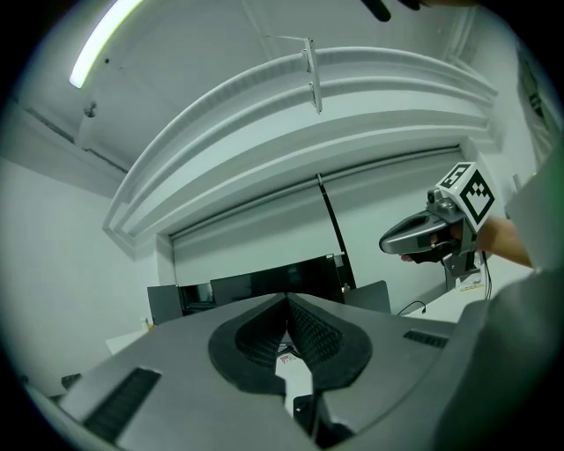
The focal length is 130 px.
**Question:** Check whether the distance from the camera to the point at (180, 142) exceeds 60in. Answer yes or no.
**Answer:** No.

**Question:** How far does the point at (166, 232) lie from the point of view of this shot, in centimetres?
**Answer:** It's about 131cm away.

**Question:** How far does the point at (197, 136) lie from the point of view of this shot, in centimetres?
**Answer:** Its depth is about 70cm.

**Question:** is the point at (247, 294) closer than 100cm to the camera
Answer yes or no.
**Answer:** Yes.

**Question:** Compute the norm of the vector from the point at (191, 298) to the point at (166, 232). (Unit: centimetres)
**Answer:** About 83cm.

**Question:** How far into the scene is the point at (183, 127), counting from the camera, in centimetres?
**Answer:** 55cm from the camera.

